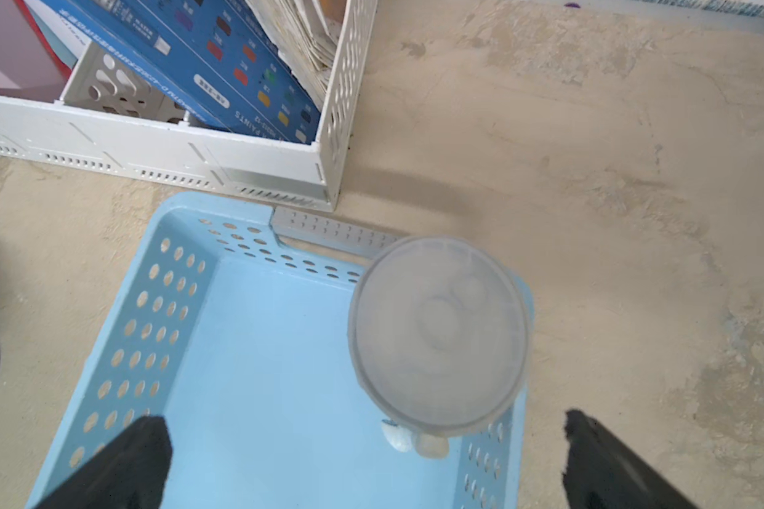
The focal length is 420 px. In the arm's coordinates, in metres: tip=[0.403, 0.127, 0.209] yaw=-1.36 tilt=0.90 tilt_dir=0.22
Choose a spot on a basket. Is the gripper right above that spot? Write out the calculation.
Basket: at (292, 495)
Spot straight below the gripper: (369, 428)
Error right in the picture ≈ -0.048 m
Error up in the picture ≈ -0.036 m
Picture right, in the arm's axes = (cos(yaw), sin(yaw)) = (cos(-1.36), sin(-1.36)) = (0.209, -0.978)
Picture up, in the arm's axes = (-sin(yaw), cos(yaw)) = (0.978, 0.209)
Move = error right × picture right + error up × picture up = -0.048 × (0.209, -0.978) + (-0.036) × (0.978, 0.209) = (-0.045, 0.039) m
Target = tip + move = (0.403, 0.127) + (-0.045, 0.039) = (0.358, 0.166) m
Length of the move = √((-0.045)² + 0.039²) = 0.060 m
Lined up (within 0.02 m)? 0.060 ≥ 0.02, so no
